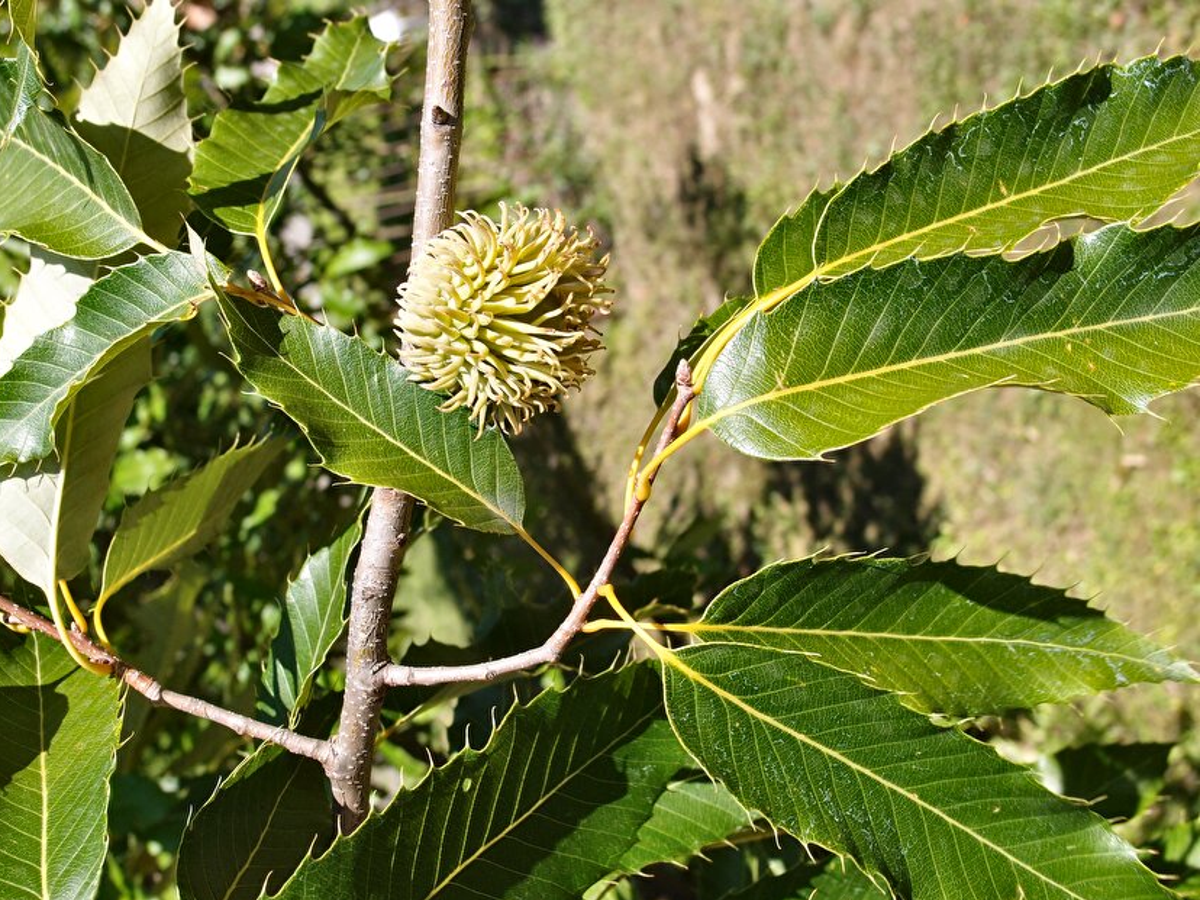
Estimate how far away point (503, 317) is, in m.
0.661
